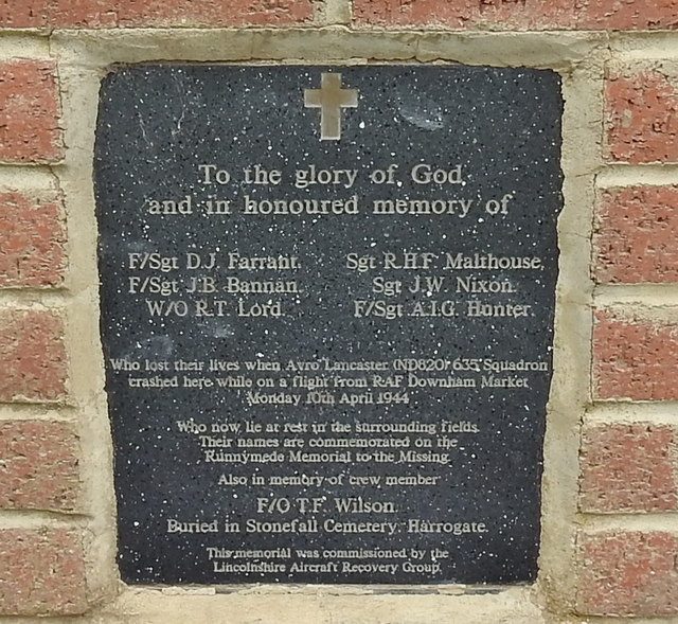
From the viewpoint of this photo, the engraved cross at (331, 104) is 83.8 centimeters away.
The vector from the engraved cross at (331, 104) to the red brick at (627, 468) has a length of 30.9 centimeters.
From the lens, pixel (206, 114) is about 84.0 centimeters away.
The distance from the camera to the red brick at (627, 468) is 87.1 centimeters.
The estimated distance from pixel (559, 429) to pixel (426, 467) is 9.3 centimeters.
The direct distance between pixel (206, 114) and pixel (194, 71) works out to 2.8 centimeters.
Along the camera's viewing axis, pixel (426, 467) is 89.2 centimeters out.
